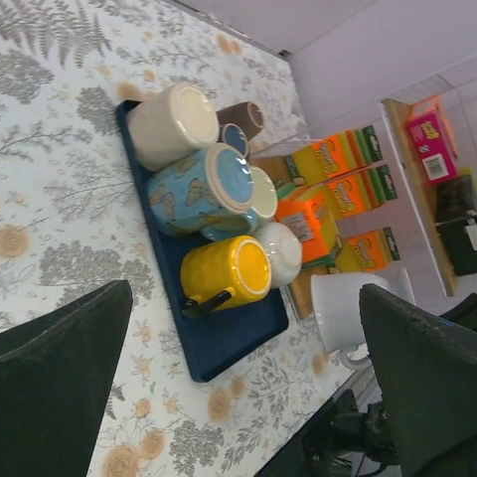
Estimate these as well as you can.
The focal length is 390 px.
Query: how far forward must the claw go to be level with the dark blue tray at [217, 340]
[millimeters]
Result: ~149 millimeters.
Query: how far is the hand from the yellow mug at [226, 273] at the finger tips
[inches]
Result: ~12.0 inches.
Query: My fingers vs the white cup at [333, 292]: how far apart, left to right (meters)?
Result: Right 0.086 meters.
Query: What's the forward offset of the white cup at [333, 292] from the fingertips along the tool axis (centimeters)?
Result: ~12.9 centimeters.
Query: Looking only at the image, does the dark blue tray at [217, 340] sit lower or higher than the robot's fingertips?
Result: Lower.
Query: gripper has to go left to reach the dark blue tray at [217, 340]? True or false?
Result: True.
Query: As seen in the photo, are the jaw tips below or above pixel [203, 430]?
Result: Above.
